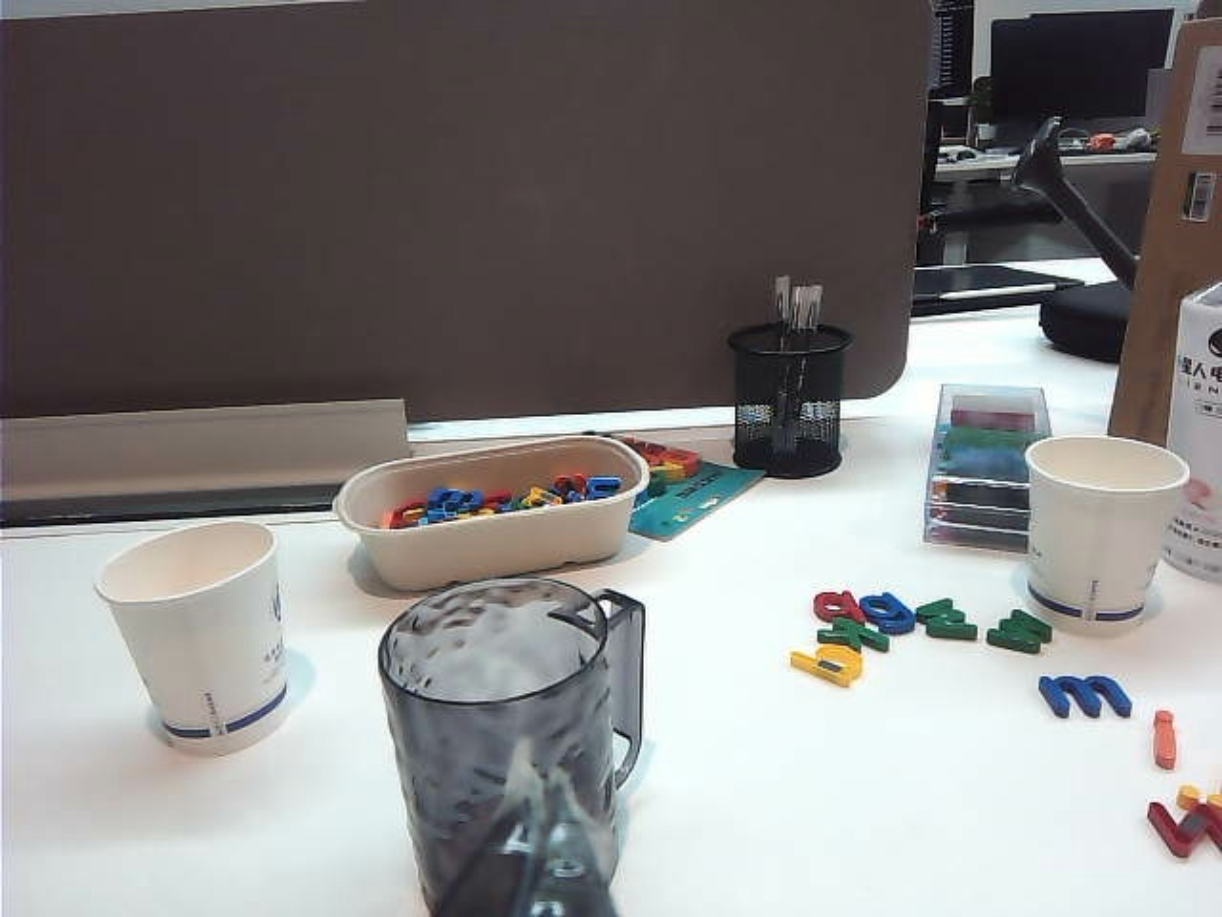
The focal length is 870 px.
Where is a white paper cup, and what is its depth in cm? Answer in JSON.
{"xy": [222, 616], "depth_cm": 36.0}
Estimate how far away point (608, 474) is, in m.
0.582
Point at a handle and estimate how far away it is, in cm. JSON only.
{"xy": [625, 619], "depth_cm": 32.7}
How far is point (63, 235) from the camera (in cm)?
66.8
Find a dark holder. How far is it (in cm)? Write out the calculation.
Location: (787, 371)
Endpoints: (790, 329), (790, 476)
Apparent size = 476 - 329 = 147 px
Physical size ≈ 11.3 cm
Distance from the camera = focal length × physical size / apparent size = 870 × 11.3 / 147 = 66.9 cm
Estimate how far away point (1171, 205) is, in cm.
53.6
